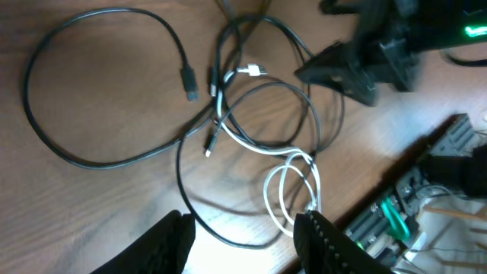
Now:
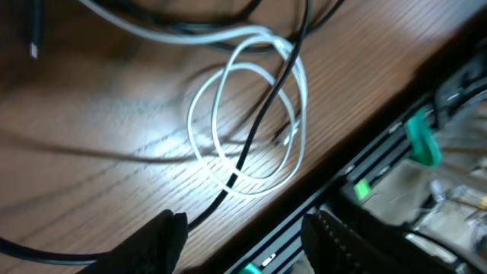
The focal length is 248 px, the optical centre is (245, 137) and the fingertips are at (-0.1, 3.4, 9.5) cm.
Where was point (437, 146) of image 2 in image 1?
[405, 225]
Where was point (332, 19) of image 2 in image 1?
[331, 144]
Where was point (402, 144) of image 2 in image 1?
[382, 221]
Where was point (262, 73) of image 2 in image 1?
[297, 170]
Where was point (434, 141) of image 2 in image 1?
[403, 221]
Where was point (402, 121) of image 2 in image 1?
[379, 205]
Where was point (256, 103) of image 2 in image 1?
[293, 187]
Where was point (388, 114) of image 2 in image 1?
[369, 200]
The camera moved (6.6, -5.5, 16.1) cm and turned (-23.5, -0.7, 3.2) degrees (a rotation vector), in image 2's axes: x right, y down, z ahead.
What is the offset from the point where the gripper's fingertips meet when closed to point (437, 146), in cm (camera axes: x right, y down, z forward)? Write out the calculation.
Match in image 1: (405, 225)
Lens distortion: small
Without the rotation = (405, 225) rotated by (23.5, 0.7, -3.2) degrees = (403, 111)
Parallax in y = 111 − 146 = -35 px
Pixels from centre = 111 − 137 = -26 px
Depth = (focal length × move down − pixels from centre × move ahead) ÷ parallax = (248 × (-5.5) − (-26) × 16.1) ÷ (-35) = (-1364 − (-418.6)) ÷ (-35) = -945.4 ÷ (-35) = 27.0 cm
Right of the camera ≈ 21.2 cm
Down from the camera ≈ 1.0 cm
Offset = (right, down, depth) − fingertips = (21.2, 1.0, 27.0) − (-0.1, 3.4, 9.5) = (21.3, -2.4, 17.5) cm
Between the fingers? no
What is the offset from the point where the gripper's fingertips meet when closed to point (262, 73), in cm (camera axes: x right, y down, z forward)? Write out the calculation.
Match in image 1: (297, 170)
Lens distortion: small
Without the rotation = (297, 170) rotated by (23.5, 0.7, -3.2) degrees = (301, 63)
Parallax in x = 301 − 262 = 39 px
Pixels from centre = 301 − 245 = 56 px
Depth = (focal length × move right − pixels from centre × move ahead) ÷ parallax = (248 × 6.6 − 56 × 16.1) ÷ 39 = (1636.8 − 901.6) ÷ 39 = 735.2 ÷ 39 = 18.9 cm
Right of the camera = (x − centre x) × depth ÷ focal length = (262 − 245) × 18.9 ÷ 248 = 1.3 cm
Down from the camera = (y − centre y) × depth ÷ focal length = (73 − 137) × 18.9 ÷ 248 = -4.9 cm
Offset = (right, down, depth) − fingertips = (1.3, -4.9, 18.9) − (-0.1, 3.4, 9.5) = (1.4, -8.3, 9.4) cm
Between the fingers? no
